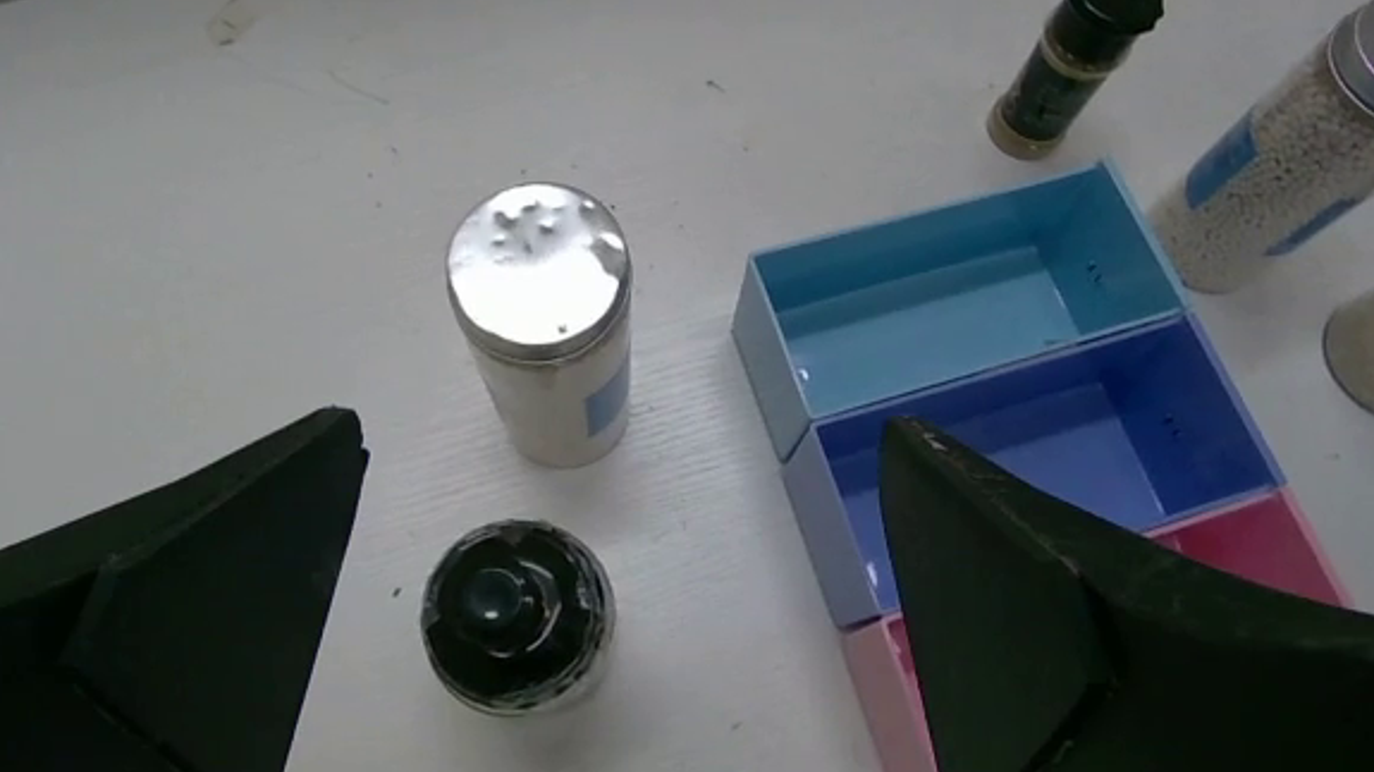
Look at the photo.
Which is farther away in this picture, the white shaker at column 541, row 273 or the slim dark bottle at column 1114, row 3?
slim dark bottle
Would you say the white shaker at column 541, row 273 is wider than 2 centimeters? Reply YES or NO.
YES
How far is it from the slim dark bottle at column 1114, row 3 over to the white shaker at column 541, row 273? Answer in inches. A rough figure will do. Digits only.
11
